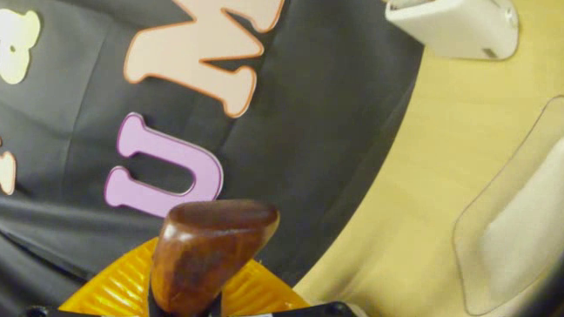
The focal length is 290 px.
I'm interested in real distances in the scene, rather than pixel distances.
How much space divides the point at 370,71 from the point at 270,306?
2.183 feet

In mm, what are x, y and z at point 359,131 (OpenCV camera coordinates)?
(198, -68, 683)

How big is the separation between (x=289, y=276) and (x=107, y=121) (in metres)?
0.695

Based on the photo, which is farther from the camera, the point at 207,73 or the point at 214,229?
the point at 207,73

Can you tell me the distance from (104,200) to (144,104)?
12.86 inches

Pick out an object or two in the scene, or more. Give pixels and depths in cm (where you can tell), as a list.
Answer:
- toaster [457,14]
- spoon [209,249]: 6.4 cm

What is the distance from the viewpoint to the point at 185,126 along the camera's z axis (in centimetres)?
59.5

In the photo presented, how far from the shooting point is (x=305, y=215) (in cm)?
72.2

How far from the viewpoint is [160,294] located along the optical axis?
0.072 meters

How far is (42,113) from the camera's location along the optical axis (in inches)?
19.72

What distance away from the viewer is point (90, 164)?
57.3 centimetres

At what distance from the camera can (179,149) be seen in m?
0.605

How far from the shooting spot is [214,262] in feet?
0.217

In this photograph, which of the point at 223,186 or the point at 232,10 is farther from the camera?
the point at 223,186

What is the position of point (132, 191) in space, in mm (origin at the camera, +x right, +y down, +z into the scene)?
(-362, 102, 614)

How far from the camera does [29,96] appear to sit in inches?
18.83

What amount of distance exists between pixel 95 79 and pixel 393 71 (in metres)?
0.743

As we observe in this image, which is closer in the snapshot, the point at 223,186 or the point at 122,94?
the point at 122,94
